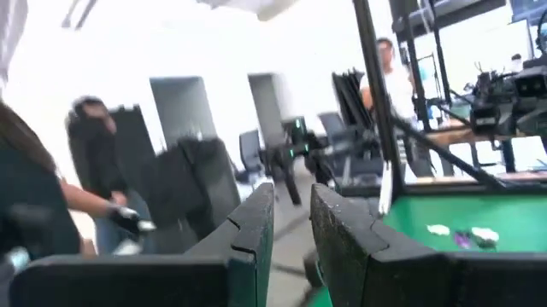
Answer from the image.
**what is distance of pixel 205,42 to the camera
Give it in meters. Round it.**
roughly 4.22 meters

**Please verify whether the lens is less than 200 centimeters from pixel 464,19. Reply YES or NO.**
NO

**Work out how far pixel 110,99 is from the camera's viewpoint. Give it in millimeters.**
roughly 3437 millimeters

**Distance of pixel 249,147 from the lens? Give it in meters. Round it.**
roughly 4.16 meters

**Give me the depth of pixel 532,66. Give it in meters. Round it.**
roughly 0.49 meters

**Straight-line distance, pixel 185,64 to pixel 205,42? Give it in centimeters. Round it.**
roughly 52 centimeters

